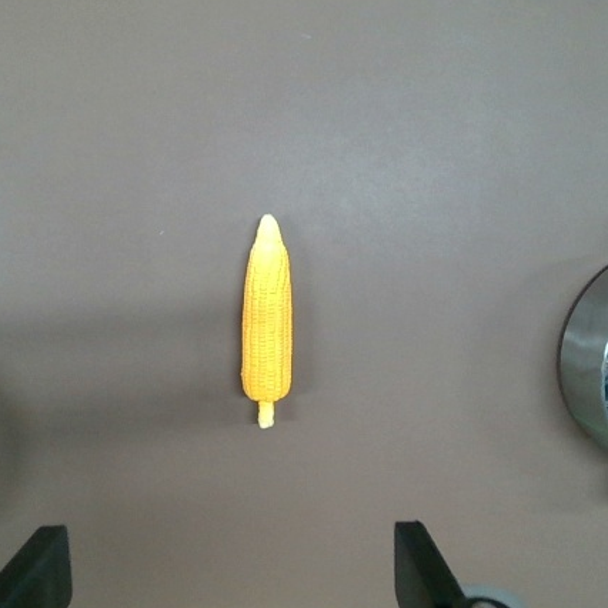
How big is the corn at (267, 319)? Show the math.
True size ≈ 20.5 cm
Endpoints: (265, 427), (270, 216)
Apparent size = √((270 − 265)² + (427 − 216)²) = 211 px
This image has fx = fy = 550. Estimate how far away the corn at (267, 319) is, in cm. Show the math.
Distance = focal length × true size ÷ apparent size = 550 × 20.5 ÷ 211 = 53.4 cm
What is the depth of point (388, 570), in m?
0.60
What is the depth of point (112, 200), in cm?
54.6
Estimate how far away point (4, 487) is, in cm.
59.6
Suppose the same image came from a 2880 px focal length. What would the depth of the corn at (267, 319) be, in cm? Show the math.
Distance = focal length × true size ÷ apparent size = 2880 × 20.5 ÷ 211 = 279.8 cm
